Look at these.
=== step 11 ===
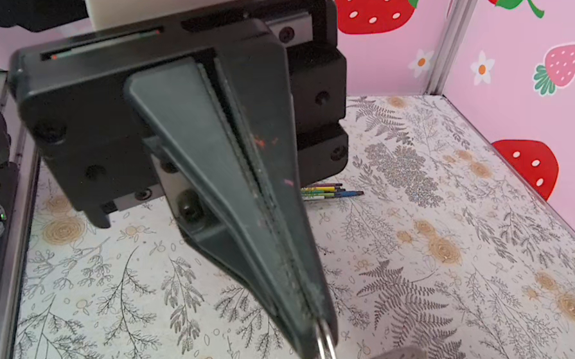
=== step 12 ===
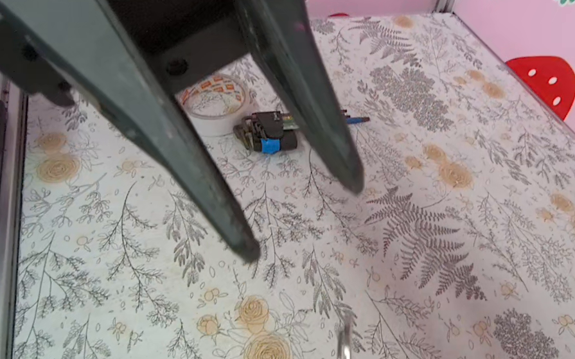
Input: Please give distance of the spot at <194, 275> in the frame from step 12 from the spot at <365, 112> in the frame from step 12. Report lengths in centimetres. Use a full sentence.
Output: The 3D distance between the spot at <194, 275> in the frame from step 12 and the spot at <365, 112> in the frame from step 12 comes to 31.3 centimeters.
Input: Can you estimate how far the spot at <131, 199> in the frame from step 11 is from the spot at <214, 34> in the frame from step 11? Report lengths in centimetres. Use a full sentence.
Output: The distance of the spot at <214, 34> in the frame from step 11 from the spot at <131, 199> in the frame from step 11 is about 6.9 centimeters.
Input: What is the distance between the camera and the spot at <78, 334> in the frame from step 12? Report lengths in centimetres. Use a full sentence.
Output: The distance from the camera to the spot at <78, 334> in the frame from step 12 is 37.8 centimeters.
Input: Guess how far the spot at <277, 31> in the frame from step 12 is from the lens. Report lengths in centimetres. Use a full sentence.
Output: From where the picture was taken, the spot at <277, 31> in the frame from step 12 is about 9.9 centimeters away.
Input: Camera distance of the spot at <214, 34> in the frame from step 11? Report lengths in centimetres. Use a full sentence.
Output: The distance from the camera to the spot at <214, 34> in the frame from step 11 is 13.4 centimeters.
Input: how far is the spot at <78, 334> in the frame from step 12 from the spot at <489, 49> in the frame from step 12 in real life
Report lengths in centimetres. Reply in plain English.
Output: Straight-line distance, the spot at <489, 49> in the frame from step 12 to the spot at <78, 334> in the frame from step 12: 75.4 centimeters.
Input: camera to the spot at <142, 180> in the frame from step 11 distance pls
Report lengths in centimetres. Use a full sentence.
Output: Along the camera's viewing axis, the spot at <142, 180> in the frame from step 11 is 15.9 centimeters out.
